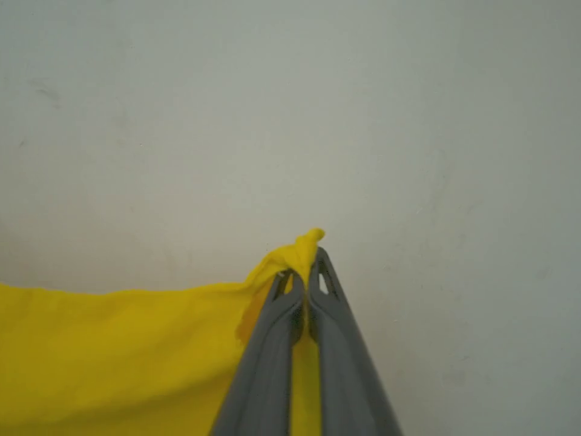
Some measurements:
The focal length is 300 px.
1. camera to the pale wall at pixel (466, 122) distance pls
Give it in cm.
23.2 cm
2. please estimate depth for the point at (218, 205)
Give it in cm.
27.5 cm
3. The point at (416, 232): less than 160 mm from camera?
No
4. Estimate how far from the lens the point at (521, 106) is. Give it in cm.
22.2 cm
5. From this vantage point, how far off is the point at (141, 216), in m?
0.296 m
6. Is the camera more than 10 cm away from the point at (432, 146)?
Yes
